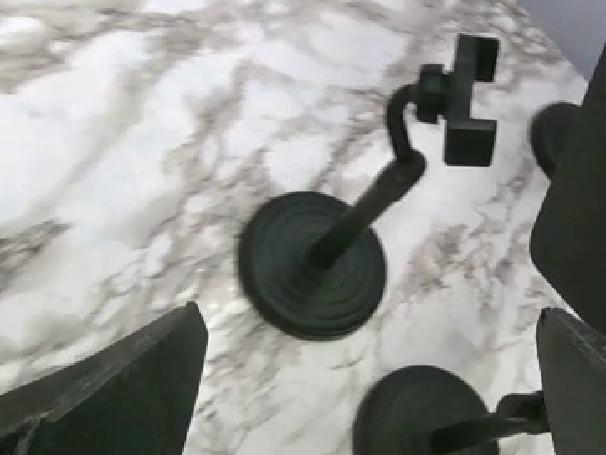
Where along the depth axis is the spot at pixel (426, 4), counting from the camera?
Approximately 66.2 centimetres.
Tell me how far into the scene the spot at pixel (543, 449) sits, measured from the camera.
Approximately 48.3 centimetres.
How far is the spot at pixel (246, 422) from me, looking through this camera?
Approximately 41.6 centimetres.
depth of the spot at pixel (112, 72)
Approximately 49.3 centimetres.
